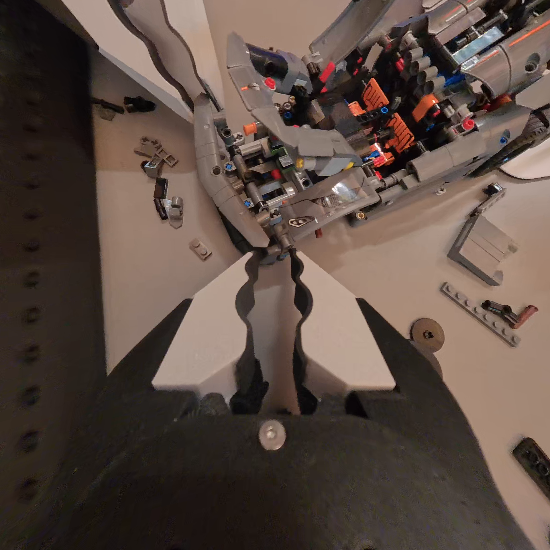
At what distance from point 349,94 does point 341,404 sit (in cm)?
21.0

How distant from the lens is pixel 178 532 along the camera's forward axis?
0.123ft

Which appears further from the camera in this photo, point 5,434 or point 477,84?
point 477,84

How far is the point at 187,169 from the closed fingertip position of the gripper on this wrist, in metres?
0.10

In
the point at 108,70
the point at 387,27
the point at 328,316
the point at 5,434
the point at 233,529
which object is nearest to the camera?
the point at 233,529

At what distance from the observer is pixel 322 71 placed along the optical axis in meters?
0.16

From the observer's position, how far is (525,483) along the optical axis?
0.15 m

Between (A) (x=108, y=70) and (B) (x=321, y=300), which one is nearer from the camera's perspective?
(B) (x=321, y=300)

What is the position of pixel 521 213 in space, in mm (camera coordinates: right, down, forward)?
(208, -52, 195)

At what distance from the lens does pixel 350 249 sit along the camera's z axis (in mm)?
178

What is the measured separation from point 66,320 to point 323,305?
15.0 cm

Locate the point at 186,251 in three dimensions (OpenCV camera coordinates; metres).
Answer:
(-0.065, -0.017, 0.168)

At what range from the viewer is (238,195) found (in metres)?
0.14

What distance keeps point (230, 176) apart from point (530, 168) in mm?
259

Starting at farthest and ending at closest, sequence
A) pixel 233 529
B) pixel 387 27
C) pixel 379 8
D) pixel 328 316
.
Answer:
pixel 387 27, pixel 379 8, pixel 328 316, pixel 233 529

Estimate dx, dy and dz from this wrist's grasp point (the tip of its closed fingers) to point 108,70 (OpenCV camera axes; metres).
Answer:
(-0.142, -0.159, 0.044)

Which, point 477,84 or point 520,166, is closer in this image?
point 477,84

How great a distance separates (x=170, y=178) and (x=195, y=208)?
32 millimetres

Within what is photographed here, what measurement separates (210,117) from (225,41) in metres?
0.13

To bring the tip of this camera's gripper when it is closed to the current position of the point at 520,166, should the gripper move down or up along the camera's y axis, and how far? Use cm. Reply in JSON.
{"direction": "up", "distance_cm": 7.9}

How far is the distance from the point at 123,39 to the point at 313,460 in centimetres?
20.8

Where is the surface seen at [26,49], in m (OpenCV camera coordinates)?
(-0.184, -0.166, 0.170)

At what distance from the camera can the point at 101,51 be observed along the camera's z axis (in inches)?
5.15

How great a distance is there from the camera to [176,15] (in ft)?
0.41

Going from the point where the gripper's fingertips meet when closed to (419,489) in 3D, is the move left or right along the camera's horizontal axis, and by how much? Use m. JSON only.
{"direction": "right", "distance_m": 0.026}

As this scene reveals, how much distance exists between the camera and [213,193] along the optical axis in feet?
0.47

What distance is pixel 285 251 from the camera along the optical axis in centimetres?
14.7
